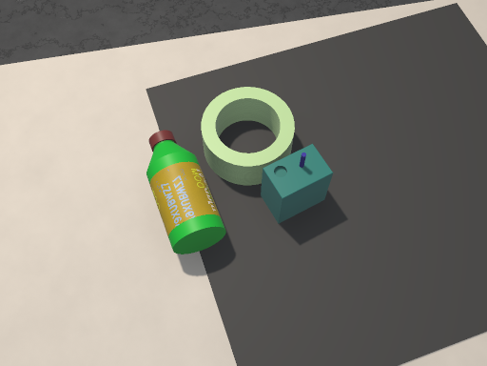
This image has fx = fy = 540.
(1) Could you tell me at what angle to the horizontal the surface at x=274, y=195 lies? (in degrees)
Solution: 89
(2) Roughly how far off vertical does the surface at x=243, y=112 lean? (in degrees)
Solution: 0
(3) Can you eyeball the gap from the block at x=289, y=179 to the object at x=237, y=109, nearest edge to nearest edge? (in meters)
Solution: 0.013
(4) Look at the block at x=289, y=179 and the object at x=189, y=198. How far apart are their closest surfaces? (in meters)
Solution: 0.058
